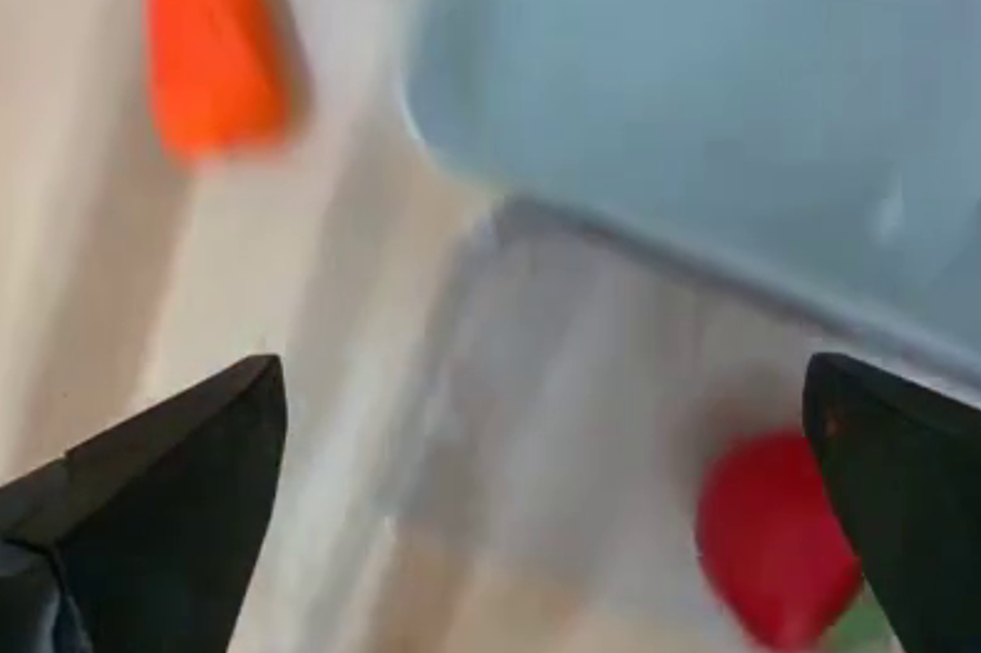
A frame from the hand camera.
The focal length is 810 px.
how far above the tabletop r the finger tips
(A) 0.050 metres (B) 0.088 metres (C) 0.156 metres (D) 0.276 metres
C
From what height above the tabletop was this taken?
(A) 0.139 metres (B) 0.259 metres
B
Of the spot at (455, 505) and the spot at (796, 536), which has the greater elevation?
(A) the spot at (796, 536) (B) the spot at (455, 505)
A
